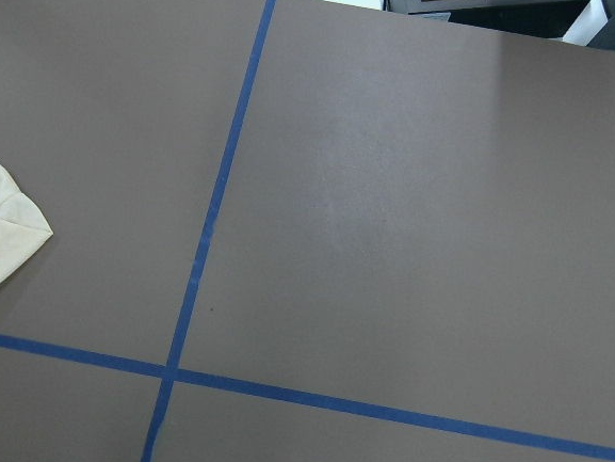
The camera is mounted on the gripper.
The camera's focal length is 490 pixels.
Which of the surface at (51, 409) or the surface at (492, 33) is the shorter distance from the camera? surface at (51, 409)
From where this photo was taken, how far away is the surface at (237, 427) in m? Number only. 0.393
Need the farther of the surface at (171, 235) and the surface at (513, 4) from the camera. surface at (513, 4)
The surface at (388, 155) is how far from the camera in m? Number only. 0.472
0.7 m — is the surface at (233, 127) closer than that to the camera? Yes
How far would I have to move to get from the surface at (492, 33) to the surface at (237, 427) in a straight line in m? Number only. 0.462
